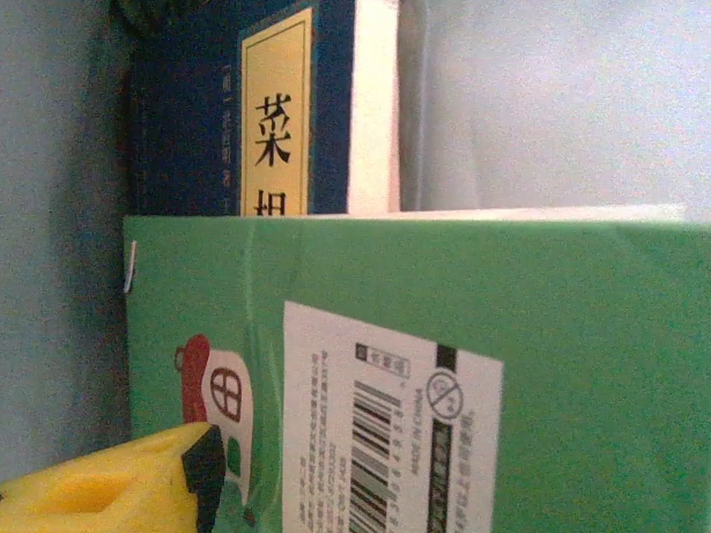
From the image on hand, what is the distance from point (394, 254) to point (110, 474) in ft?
0.18

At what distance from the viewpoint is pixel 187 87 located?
0.14 metres

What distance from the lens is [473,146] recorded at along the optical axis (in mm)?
125

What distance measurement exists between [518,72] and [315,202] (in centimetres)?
6.4

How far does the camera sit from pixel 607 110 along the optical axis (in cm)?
10.3

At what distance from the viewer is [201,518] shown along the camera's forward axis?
0.272 ft

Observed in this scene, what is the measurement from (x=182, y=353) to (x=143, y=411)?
0.04 metres

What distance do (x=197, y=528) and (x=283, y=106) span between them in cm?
8.8

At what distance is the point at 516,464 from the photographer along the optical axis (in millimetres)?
51

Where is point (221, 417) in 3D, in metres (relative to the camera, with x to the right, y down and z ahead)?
(-0.030, 0.033, 0.100)

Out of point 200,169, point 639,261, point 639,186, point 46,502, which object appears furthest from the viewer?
point 200,169

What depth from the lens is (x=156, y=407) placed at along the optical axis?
0.414 feet

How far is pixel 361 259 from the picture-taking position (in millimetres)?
68

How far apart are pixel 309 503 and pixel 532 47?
11.4 centimetres

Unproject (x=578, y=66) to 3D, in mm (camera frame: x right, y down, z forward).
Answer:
(52, -47, 106)

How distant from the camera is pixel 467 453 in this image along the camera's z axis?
5.6 cm

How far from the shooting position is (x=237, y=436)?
95 mm

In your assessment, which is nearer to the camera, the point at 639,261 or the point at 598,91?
the point at 639,261

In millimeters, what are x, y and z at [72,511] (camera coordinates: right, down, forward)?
(-44, 38, 69)

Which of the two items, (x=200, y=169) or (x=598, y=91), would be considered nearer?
(x=598, y=91)

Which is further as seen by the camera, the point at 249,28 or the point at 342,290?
the point at 249,28

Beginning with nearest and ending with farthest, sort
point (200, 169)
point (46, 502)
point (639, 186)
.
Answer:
1. point (46, 502)
2. point (639, 186)
3. point (200, 169)

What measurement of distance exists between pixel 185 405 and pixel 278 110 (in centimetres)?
7.5
